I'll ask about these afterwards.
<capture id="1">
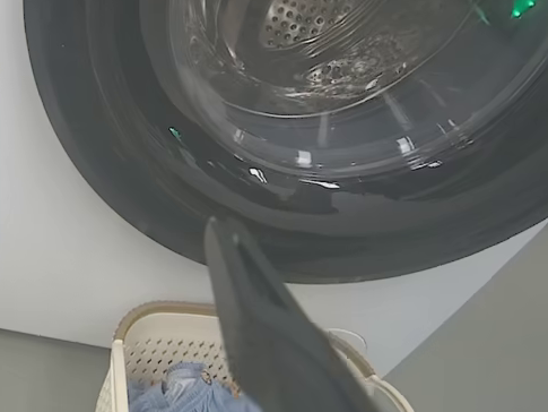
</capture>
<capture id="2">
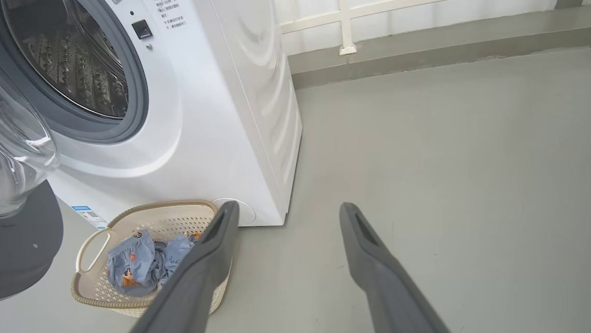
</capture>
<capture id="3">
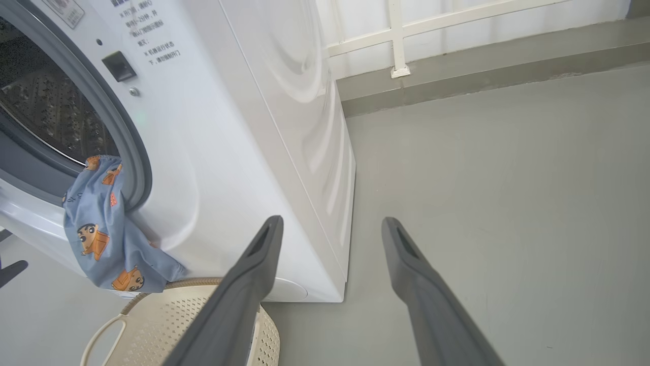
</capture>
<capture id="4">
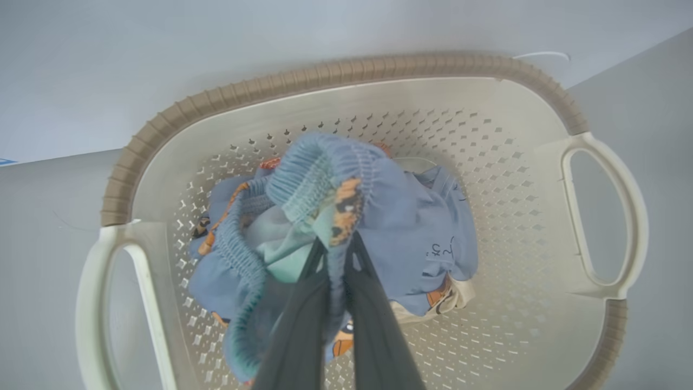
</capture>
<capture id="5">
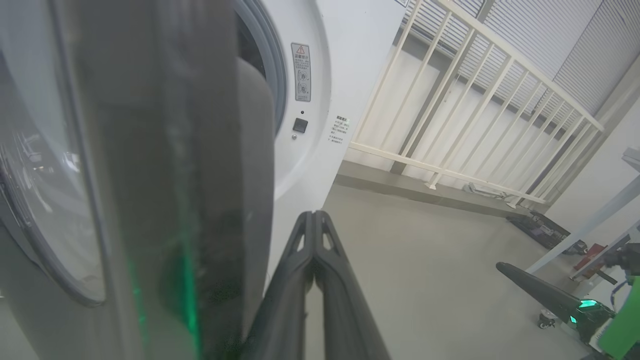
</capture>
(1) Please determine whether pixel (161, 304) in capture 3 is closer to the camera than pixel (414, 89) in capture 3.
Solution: yes
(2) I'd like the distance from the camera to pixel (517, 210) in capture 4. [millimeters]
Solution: 224 mm
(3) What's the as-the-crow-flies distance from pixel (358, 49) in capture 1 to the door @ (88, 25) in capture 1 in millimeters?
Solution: 229 mm
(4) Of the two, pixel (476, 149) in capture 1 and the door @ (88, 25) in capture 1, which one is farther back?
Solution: pixel (476, 149) in capture 1
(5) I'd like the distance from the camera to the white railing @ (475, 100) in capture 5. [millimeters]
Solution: 1389 mm
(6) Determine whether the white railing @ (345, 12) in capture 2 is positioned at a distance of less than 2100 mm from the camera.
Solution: yes
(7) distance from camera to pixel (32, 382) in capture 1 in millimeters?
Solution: 557 mm
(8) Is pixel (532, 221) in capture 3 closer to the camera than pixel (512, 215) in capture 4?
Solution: no
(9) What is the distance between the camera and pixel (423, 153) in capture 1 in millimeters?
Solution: 510 mm
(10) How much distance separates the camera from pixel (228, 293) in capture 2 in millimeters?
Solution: 500 mm
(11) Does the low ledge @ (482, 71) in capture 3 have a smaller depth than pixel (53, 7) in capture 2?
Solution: no
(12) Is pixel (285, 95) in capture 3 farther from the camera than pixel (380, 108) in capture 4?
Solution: yes
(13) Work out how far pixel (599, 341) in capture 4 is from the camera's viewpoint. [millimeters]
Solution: 172 mm
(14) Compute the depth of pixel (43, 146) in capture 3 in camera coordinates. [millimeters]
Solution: 382 mm
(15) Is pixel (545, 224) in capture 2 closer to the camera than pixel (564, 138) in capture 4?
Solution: no
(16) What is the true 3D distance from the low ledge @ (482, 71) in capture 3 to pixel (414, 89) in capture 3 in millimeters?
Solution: 216 mm
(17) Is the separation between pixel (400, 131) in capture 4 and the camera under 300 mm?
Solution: yes
